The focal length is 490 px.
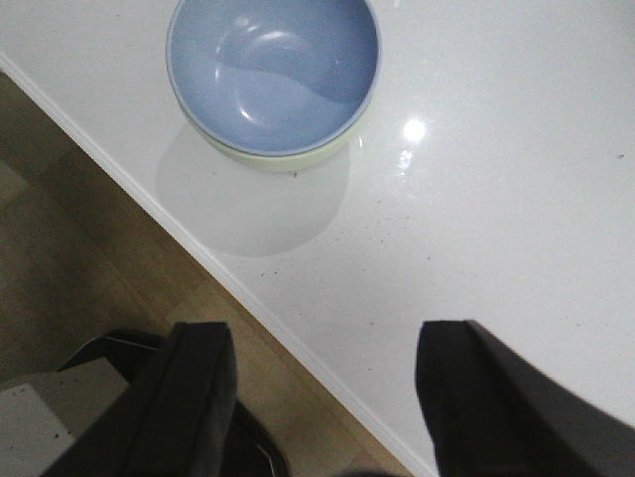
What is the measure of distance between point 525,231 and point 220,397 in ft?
1.00

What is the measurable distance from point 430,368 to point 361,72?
0.26 meters

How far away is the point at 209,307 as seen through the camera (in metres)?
1.19

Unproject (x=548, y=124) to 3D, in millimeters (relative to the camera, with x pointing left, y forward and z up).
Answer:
(-180, 380, 79)

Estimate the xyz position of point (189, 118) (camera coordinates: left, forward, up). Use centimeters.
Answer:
(7.8, 30.3, 6.7)

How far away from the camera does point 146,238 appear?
1247 millimetres

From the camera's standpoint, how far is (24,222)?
127.5 centimetres

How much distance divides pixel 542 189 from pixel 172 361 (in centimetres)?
33.3

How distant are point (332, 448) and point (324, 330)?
806mm

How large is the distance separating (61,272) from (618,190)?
1223 mm

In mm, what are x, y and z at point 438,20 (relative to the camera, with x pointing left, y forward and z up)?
(-104, 415, 174)

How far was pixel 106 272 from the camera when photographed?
1.22m

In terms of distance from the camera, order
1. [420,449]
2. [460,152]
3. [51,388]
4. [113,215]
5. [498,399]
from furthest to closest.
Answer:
[113,215], [51,388], [460,152], [420,449], [498,399]

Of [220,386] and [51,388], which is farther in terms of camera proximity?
[51,388]

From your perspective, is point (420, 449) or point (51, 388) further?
point (51, 388)

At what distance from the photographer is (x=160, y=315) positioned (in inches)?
46.46

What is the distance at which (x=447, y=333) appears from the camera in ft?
0.35

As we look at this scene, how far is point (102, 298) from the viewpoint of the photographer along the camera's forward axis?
3.936 feet

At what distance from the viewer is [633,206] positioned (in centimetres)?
35.6

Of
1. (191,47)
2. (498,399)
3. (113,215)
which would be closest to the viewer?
(498,399)

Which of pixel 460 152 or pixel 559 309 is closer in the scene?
pixel 559 309

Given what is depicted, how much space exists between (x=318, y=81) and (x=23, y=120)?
4.313 ft

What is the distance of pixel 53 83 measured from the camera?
388 millimetres
